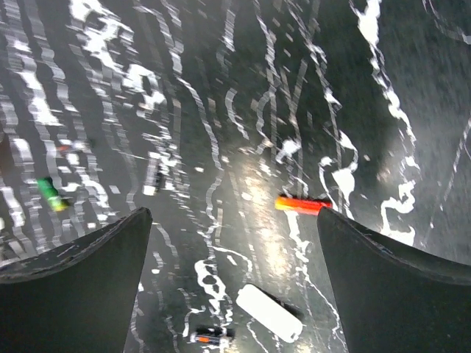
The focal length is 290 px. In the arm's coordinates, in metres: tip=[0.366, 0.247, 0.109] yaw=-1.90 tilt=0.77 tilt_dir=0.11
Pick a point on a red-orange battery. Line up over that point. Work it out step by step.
Red-orange battery: at (283, 204)
Where the gripper would land: (280, 182)
Offset right in the image ~ 0.004 m
Offset up in the image ~ -0.017 m
Image right, in the arm's axes = (cos(yaw), sin(yaw)) = (cos(-1.90), sin(-1.90)) = (-0.323, -0.946)
Image up, in the arm's axes = (-sin(yaw), cos(yaw)) = (0.946, -0.323)
Move = offset right * image right + offset up * image up = 0.004 * (-0.323, -0.946) + (-0.017) * (0.946, -0.323) = (-0.017, 0.002) m
Goal = tip + move = (0.366, 0.247) + (-0.017, 0.002) = (0.349, 0.249) m
Length of the move = sqrt((-0.017)**2 + 0.002**2) = 0.017 m
Lined up before moving (within 0.02 m)? 0.017 < 0.02, so yes
